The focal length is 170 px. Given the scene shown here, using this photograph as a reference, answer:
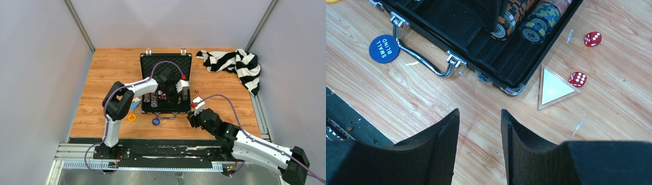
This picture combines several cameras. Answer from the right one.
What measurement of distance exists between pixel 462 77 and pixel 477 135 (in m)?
0.088

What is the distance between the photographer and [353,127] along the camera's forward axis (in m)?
0.252

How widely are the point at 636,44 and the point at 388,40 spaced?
0.401 m

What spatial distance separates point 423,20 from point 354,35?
0.443 feet

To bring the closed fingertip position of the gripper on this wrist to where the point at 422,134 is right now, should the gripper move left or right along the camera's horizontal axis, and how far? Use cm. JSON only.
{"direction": "left", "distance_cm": 2.8}

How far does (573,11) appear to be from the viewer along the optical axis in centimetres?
23.8

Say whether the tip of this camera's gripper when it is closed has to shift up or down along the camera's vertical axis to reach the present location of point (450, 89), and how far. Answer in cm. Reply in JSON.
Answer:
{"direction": "up", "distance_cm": 2.2}

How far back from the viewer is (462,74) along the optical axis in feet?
0.830

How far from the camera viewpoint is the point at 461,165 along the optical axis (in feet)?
0.744

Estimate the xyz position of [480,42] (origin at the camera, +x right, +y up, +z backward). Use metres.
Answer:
(-0.010, 0.075, -0.251)

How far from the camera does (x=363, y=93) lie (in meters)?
0.246

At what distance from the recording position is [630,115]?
0.799 ft

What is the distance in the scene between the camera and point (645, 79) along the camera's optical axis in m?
0.255

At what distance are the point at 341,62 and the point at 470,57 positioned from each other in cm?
20.7

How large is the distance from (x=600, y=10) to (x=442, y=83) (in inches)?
11.47

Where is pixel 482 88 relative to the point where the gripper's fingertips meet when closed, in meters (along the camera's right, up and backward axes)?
(-0.002, 0.024, -0.100)

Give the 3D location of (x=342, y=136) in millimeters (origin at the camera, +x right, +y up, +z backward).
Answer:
(-210, -65, -237)

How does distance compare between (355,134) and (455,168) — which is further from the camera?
(355,134)

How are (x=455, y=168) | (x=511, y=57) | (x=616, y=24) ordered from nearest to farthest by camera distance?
(x=455, y=168)
(x=511, y=57)
(x=616, y=24)

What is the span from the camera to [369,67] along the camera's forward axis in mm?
254

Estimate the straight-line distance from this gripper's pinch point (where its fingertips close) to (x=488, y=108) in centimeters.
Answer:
9.4

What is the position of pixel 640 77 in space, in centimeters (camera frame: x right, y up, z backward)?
(23.9, 2.3, -25.6)

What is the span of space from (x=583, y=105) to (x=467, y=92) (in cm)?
17.5

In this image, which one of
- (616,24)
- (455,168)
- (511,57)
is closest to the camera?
(455,168)

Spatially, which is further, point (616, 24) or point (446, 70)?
point (616, 24)

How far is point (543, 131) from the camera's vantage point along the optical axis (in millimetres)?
237
